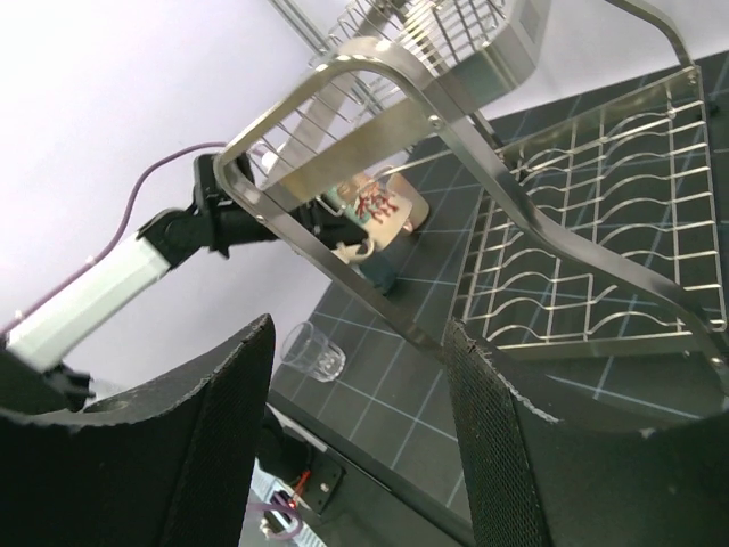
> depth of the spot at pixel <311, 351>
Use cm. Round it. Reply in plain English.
From the lens, the spot at pixel <311, 351> is about 79cm away.
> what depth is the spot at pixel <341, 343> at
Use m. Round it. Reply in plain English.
The distance between the lens and the spot at pixel <341, 343> is 0.84m.
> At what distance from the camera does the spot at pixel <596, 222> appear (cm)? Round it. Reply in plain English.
The distance from the camera to the spot at pixel <596, 222> is 56cm.
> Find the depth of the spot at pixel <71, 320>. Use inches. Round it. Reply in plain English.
Seen from the camera, the spot at pixel <71, 320> lies at a depth of 19in.
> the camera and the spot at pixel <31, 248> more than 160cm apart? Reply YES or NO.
NO
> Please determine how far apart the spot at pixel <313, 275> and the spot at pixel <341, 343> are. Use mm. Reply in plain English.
The spot at pixel <313, 275> and the spot at pixel <341, 343> are 248mm apart.
